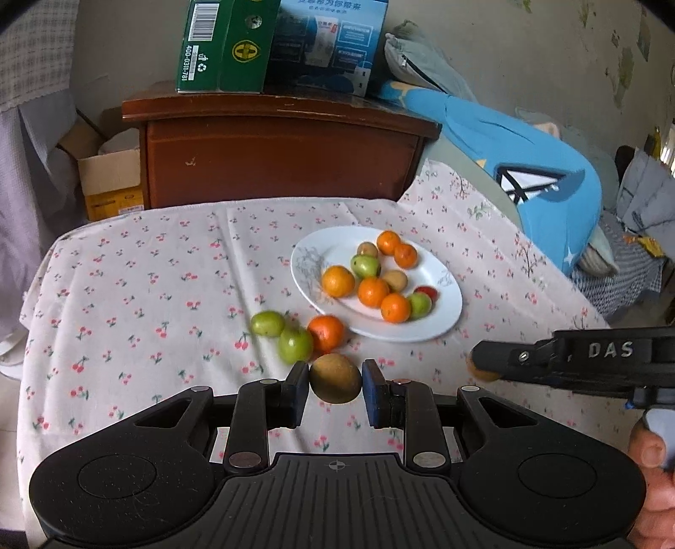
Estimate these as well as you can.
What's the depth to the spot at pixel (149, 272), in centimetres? 30.5 centimetres
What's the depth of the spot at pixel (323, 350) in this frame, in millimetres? 269 millimetres
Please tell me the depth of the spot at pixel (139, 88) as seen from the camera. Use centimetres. 53.5 centimetres
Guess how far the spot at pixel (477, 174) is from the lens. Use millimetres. 432 millimetres
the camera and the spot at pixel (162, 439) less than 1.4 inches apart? Nope
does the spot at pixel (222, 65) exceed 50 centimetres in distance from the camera Nope
